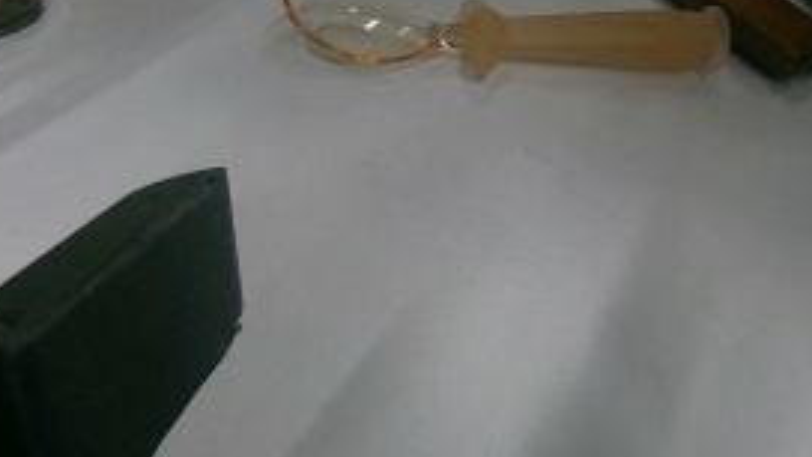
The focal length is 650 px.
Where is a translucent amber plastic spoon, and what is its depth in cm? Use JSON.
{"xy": [652, 40], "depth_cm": 19.1}
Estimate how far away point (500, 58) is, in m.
0.188
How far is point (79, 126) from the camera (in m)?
0.150
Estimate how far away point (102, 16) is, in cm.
17.4
